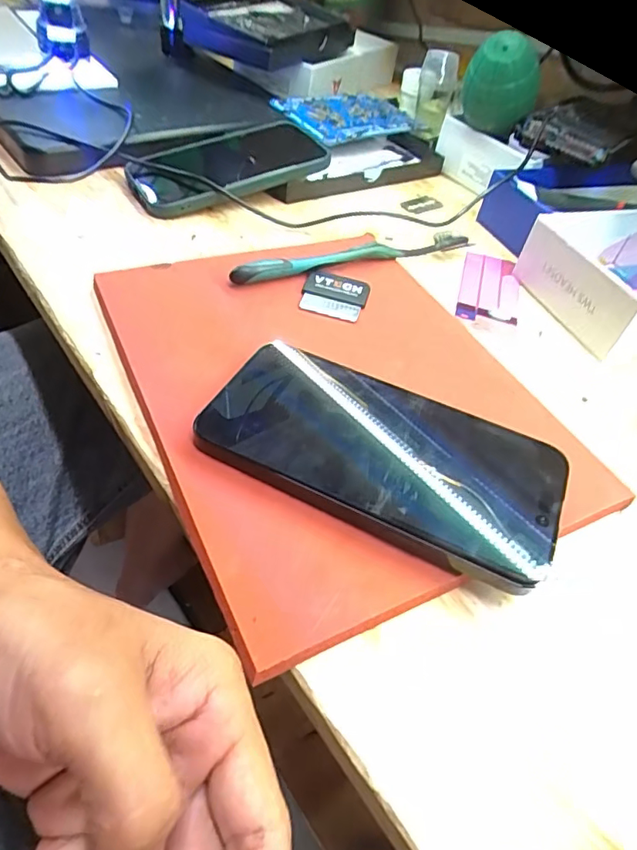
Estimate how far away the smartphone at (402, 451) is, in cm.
24.0
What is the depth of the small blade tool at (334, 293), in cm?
32.8
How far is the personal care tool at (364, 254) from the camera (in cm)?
35.4
